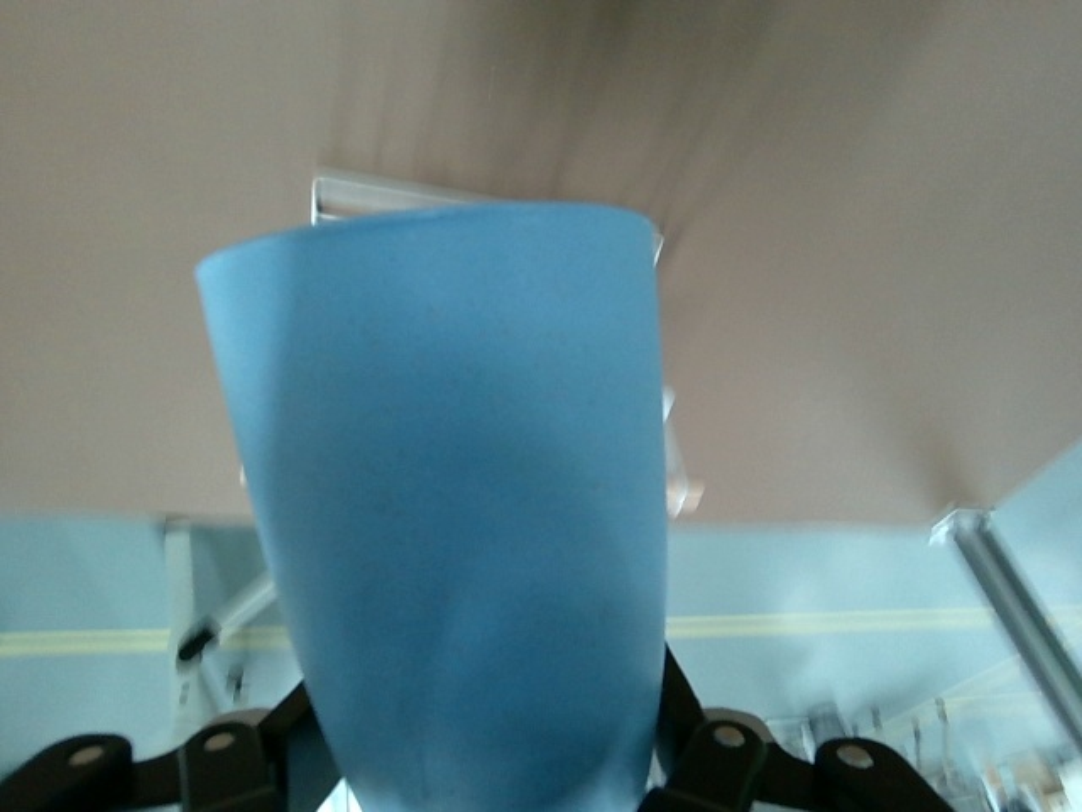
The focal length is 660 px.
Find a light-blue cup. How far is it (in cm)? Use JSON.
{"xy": [448, 523], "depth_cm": 8.9}
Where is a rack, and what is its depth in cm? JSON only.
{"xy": [364, 192], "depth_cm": 39.6}
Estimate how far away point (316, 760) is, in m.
0.127
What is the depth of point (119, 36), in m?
0.319
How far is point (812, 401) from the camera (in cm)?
61.0
